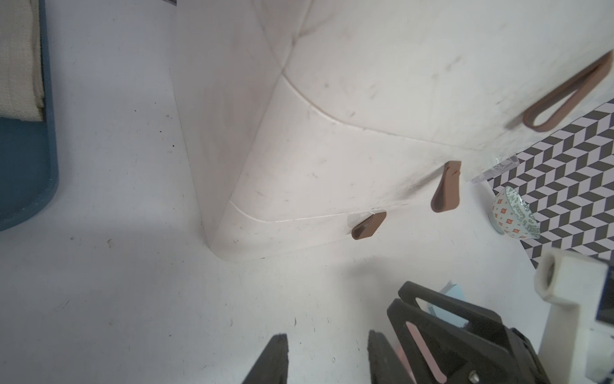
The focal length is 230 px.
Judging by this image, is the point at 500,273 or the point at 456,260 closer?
the point at 456,260

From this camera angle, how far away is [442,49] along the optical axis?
0.233 ft

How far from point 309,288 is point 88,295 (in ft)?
0.50

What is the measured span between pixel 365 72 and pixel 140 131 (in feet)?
0.69

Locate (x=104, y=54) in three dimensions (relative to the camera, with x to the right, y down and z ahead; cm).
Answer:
(-18.2, -11.4, 22.6)

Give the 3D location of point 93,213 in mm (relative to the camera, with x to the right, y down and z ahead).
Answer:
(-145, 15, 164)

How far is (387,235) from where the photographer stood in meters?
0.30

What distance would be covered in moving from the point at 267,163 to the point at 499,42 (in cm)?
9.2

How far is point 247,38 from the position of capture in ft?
0.29

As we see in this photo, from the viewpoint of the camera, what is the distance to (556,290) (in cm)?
13.2

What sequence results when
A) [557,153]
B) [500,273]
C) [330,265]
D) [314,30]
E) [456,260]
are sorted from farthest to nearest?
[557,153] > [500,273] > [456,260] > [330,265] > [314,30]

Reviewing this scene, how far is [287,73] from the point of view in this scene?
7.3 centimetres

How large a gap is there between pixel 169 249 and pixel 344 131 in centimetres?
15.7

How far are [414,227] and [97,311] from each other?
35.2 cm

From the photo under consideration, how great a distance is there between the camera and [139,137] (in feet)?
0.67

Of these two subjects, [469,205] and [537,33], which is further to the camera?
[469,205]

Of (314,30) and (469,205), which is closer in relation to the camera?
(314,30)

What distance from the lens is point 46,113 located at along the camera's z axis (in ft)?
0.56

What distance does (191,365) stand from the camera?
14.7 centimetres

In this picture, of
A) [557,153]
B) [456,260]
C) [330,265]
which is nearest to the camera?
[330,265]

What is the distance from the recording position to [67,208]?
0.522 ft

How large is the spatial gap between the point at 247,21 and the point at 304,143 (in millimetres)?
45

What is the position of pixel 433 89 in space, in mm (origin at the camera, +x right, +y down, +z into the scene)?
(47, -35, 85)
